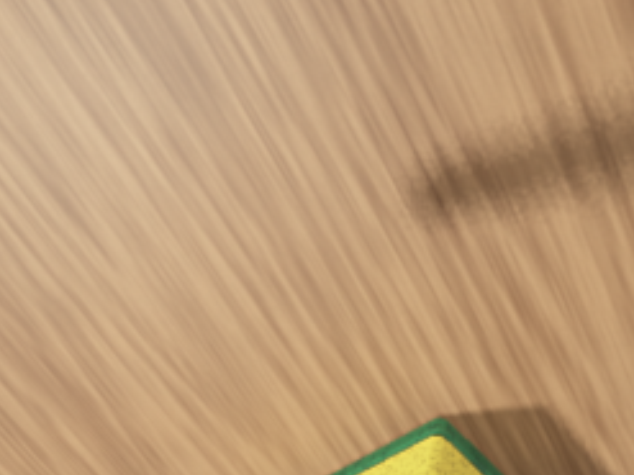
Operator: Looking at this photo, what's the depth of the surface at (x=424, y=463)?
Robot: 186mm
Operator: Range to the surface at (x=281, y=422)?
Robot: 215mm
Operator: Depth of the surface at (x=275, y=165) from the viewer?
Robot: 176mm
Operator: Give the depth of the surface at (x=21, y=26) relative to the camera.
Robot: 175mm
